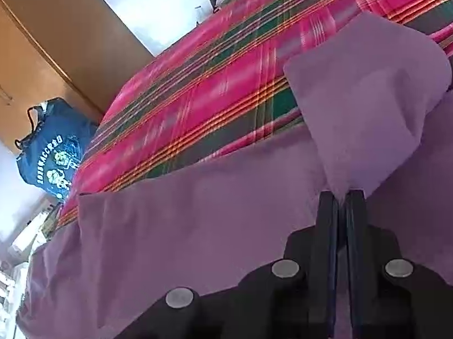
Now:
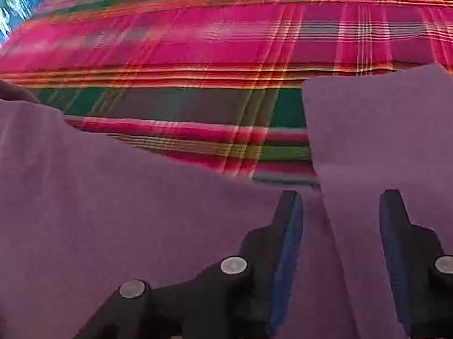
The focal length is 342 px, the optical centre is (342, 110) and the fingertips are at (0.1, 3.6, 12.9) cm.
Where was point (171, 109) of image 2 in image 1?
[211, 146]
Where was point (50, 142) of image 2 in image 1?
[137, 200]
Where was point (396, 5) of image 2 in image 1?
[335, 1]
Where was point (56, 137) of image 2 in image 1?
[141, 195]
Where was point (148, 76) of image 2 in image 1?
[189, 138]
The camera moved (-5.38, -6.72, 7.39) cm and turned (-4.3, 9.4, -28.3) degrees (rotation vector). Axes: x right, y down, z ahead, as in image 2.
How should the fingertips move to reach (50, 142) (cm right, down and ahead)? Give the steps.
In image 1: (137, 200)
Lens distortion: too large to triangulate
Estimated depth ≈ 18.5 cm
Right of the camera ≈ -22.0 cm
Down from the camera ≈ 2.4 cm
From the fingertips = (right, down, depth) − fingertips = (-22.0, 2.4, 18.5) − (0.1, 3.6, 12.9) = (-22.1, -1.2, 5.6) cm
Would closing now pinch that exact spot? no
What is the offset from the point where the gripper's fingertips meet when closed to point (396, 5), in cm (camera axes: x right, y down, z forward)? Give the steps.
In image 1: (335, 1)
Lens distortion: small
With the camera's turn undone = (335, 1) rotated by (4.3, -9.4, 28.3) degrees = (341, -31)
Parallax in x = 341 − 396 = -55 px
Pixels from centre = 341 − 342 = -1 px
Depth = (focal length × move right − pixels from centre × move ahead) ÷ parallax = (342 × (-5.38) − (-1) × 7.39) ÷ (-55) = (-1839.96 − (-7.39)) ÷ (-55) = -1832.57 ÷ (-55) = 33.3 cm
Right of the camera ≈ 5.5 cm
Down from the camera ≈ -10.6 cm
From the fingertips = (right, down, depth) − fingertips = (5.5, -10.6, 33.3) − (0.1, 3.6, 12.9) = (5.4, -14.2, 20.4) cm
Would closing now pinch that exact spot? no
